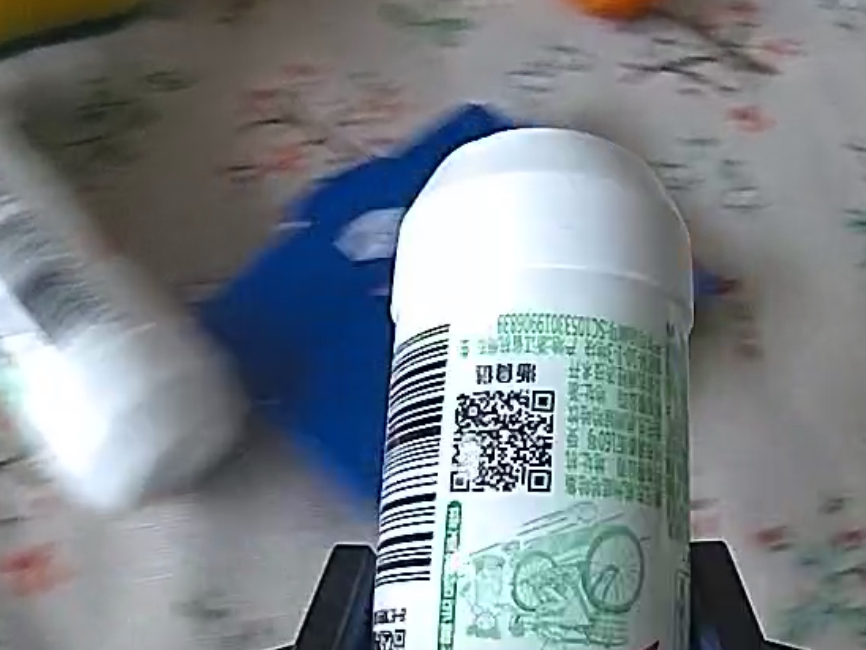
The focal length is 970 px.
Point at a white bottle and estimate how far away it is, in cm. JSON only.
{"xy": [534, 494], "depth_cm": 9.8}
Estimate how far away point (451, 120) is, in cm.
21.9
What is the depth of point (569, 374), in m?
0.10
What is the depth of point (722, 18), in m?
0.28
